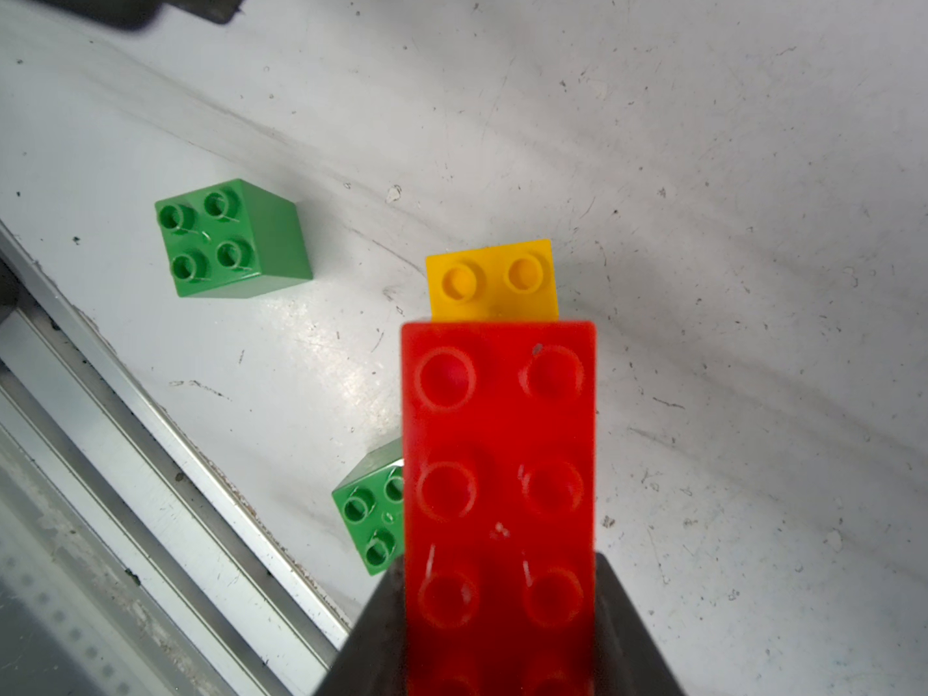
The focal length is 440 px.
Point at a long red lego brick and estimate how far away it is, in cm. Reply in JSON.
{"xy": [496, 380], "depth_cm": 7.1}
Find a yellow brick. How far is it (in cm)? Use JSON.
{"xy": [496, 283], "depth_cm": 10.8}
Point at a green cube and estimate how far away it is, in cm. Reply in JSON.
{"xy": [231, 231], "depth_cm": 14.9}
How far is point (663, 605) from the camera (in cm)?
19.0
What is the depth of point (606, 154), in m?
0.180
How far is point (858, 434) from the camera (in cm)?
18.4
